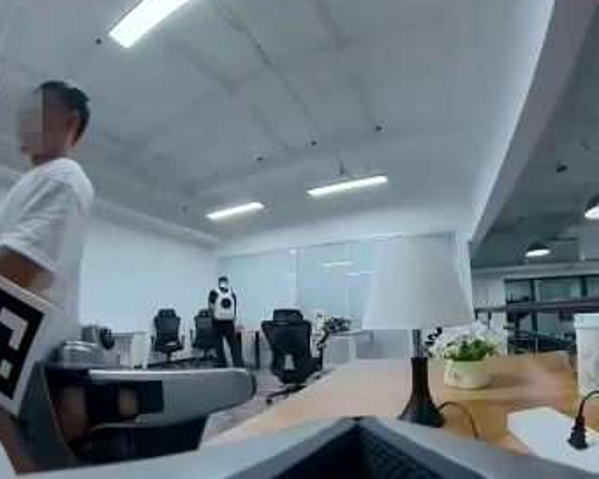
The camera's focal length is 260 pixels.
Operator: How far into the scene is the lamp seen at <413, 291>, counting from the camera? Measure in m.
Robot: About 0.391 meters from the camera.
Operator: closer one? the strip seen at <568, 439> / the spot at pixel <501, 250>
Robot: Pretty sure it's the strip seen at <568, 439>.
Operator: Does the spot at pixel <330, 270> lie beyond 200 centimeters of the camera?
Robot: yep
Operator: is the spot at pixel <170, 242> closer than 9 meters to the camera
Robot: yep
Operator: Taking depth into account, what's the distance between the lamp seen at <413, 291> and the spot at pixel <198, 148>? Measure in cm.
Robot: That's roughly 468.0 centimeters.
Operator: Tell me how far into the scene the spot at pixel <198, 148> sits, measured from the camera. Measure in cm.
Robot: The spot at pixel <198, 148> sits about 439.2 centimeters away.
